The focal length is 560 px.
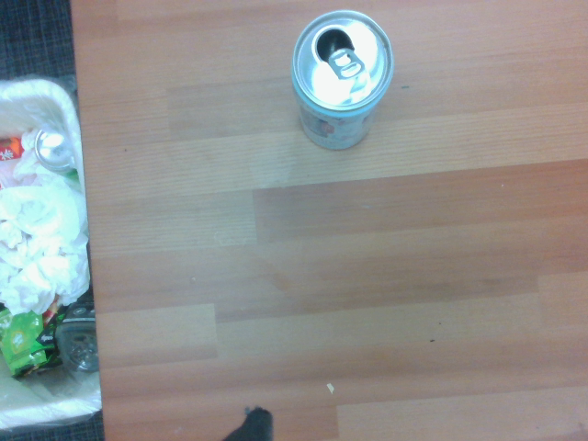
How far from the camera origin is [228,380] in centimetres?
42.3

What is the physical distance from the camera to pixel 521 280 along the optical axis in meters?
0.423

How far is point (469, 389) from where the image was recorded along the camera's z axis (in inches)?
16.52

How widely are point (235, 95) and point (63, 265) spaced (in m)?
0.394

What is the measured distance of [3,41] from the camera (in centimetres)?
115.3

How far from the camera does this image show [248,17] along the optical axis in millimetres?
435

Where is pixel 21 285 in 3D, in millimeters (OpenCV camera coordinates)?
(-342, 88, 703)

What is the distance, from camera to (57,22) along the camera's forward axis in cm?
116.3

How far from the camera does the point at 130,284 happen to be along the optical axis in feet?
1.403

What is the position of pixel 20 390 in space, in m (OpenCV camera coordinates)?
(-0.343, 0.220, 0.703)

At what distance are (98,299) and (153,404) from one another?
3.53 inches

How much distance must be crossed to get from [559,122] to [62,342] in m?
0.606

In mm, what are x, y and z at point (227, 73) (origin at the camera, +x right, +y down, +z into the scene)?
(-53, -110, 434)

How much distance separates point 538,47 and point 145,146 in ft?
1.023

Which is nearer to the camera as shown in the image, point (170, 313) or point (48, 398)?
point (170, 313)

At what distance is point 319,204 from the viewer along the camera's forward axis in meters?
0.428

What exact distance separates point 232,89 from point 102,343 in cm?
21.8

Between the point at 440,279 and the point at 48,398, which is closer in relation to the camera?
the point at 440,279

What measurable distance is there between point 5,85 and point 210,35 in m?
0.344

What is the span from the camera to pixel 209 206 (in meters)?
0.430

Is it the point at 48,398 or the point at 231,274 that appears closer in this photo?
the point at 231,274
